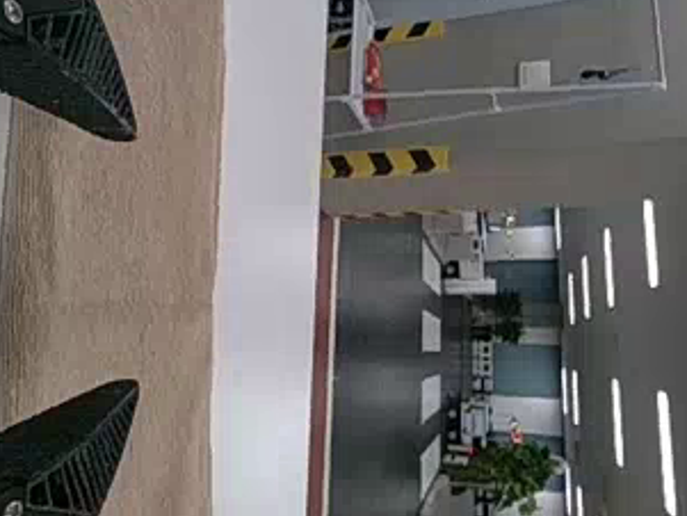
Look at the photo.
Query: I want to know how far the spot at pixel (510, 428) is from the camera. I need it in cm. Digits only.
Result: 1307.3
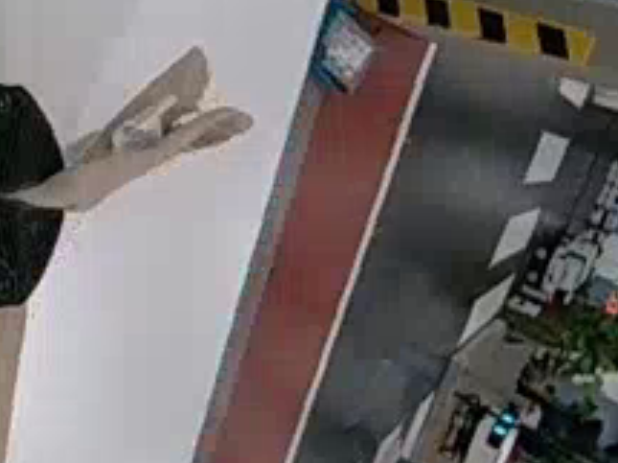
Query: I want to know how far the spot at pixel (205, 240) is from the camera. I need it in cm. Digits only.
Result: 51.8
